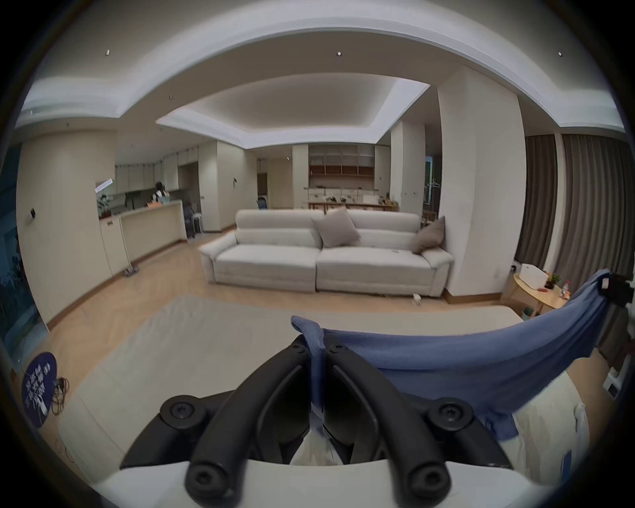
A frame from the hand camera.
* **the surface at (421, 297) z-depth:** 1.68 metres
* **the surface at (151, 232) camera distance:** 2.68 metres
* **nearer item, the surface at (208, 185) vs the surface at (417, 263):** the surface at (417, 263)
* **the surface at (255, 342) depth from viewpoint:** 0.63 metres
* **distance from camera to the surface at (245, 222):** 2.30 metres
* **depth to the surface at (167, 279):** 2.01 metres
